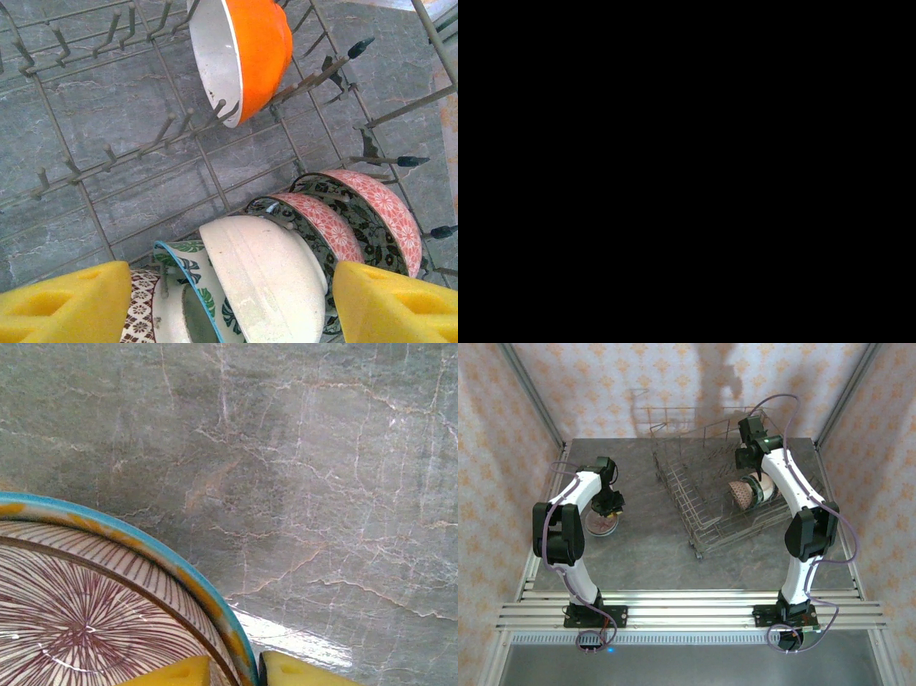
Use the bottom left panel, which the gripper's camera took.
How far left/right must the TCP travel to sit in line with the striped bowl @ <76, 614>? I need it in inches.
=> 2.4 inches left
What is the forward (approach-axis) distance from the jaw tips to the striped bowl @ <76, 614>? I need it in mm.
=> about 30 millimetres
